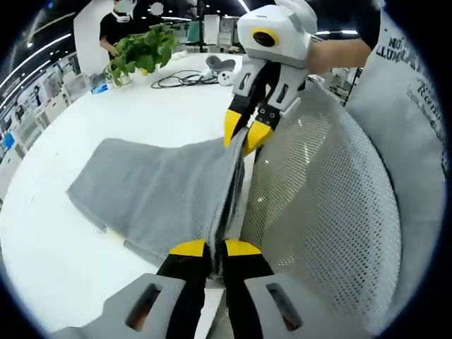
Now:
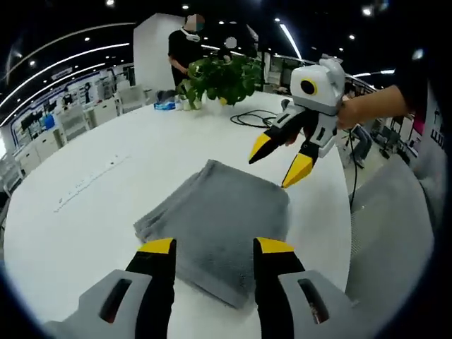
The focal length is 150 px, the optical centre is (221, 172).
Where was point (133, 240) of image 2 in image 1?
[68, 202]
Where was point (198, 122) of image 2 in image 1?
[122, 96]
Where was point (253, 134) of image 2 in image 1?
[166, 94]
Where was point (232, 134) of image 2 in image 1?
[146, 99]
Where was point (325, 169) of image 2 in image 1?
hidden
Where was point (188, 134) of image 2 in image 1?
[110, 109]
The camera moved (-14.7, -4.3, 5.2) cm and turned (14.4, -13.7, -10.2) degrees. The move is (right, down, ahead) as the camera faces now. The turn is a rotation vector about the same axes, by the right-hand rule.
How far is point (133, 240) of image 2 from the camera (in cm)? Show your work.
Same point in image 1: (68, 202)
Lens distortion: too large to triangulate
Depth by eye ≈ 18.6 cm
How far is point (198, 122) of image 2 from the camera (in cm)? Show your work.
Same point in image 1: (122, 96)
Lens distortion: too large to triangulate
Depth by eye ≈ 58.3 cm
